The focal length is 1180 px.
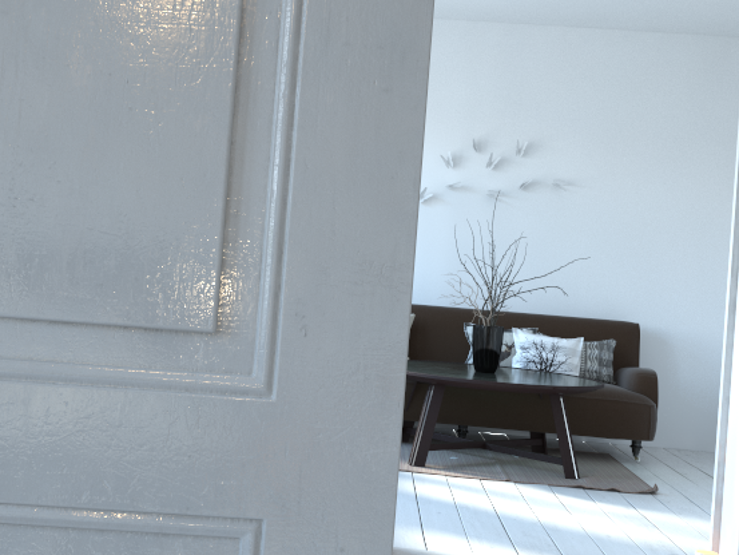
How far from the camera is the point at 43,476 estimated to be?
3.51ft

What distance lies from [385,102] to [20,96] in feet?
1.11

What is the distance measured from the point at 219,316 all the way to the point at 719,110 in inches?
300

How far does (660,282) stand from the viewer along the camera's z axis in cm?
820

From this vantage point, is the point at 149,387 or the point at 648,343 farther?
the point at 648,343

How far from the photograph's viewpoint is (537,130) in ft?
26.9

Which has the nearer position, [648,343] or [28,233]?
[28,233]

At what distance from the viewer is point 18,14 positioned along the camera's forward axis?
106 cm

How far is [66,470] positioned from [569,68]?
24.6ft

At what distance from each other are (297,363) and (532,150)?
7.25 metres

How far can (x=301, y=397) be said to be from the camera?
1.11 meters

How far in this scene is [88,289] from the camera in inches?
42.3

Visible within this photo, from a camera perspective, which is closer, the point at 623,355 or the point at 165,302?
the point at 165,302

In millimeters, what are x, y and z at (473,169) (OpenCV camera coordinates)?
(712, -745, 8202)

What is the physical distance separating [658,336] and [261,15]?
7.41m

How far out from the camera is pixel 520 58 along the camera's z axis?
820cm

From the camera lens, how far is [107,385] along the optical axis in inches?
42.6

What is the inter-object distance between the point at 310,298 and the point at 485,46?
7325 millimetres

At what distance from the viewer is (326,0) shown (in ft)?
3.63

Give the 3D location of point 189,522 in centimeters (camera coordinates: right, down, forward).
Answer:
(-17, 23, 109)

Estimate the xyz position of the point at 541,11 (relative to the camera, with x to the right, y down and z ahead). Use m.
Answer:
(1.12, -1.74, 7.81)
